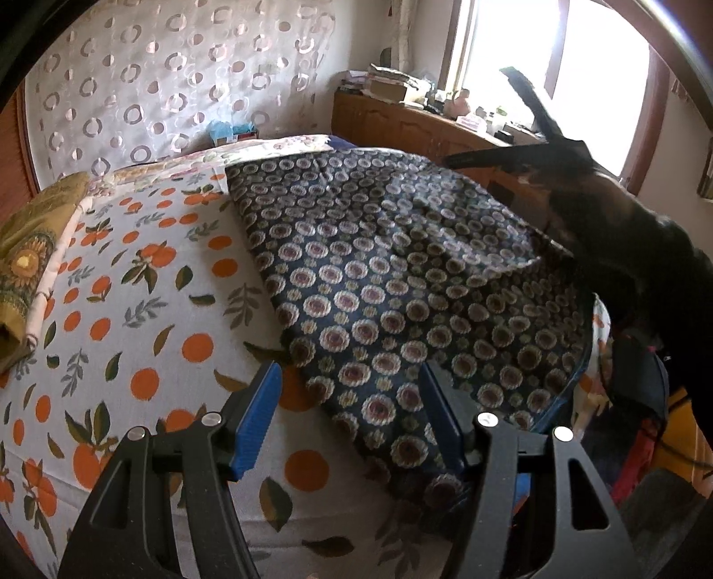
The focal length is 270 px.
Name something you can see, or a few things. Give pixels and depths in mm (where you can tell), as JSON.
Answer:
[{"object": "folded yellow cloth", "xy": [27, 250]}, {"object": "dark patterned garment", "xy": [401, 276], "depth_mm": 190}, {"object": "bed", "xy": [147, 312], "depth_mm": 149}]

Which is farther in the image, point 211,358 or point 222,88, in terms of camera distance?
point 222,88

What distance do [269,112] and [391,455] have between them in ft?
7.257

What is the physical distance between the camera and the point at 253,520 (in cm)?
8.5

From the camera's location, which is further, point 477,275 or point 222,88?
point 222,88

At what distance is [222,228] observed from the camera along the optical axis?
0.219m

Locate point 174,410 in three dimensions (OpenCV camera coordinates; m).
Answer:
(-0.090, 0.056, 0.113)

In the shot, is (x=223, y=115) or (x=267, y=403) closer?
(x=267, y=403)

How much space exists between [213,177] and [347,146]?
1153 millimetres

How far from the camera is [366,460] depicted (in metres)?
0.109

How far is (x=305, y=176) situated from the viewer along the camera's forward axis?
25.5cm

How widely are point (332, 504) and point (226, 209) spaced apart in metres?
0.257

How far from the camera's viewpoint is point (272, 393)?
101 mm

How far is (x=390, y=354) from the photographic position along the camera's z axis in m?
0.146

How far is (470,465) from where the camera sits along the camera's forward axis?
60 mm

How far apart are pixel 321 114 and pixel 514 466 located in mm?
2419

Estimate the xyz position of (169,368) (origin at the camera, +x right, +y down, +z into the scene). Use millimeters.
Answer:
(-101, 38, 127)

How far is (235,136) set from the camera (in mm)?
1480
